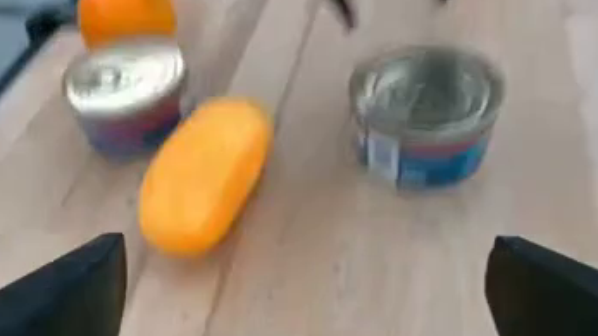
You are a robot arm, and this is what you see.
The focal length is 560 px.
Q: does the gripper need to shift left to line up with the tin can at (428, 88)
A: no
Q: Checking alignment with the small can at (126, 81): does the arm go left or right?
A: left
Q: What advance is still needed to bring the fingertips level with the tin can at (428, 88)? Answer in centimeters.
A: 21.5cm
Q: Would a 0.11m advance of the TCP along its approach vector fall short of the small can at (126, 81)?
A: yes
